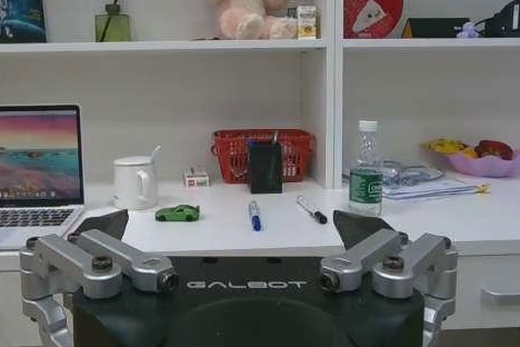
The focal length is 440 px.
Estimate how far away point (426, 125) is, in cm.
123.5
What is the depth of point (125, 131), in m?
1.209
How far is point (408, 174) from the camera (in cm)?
100.3
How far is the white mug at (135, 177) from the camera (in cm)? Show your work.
Physical size ≈ 10.1 cm
Edge pixels: (135, 157), (135, 208)
Size in the image = 208 - 157 = 51 px
Depth = focal length · physical size / size in the image = 440 · 10.1 / 51 = 87.1 cm
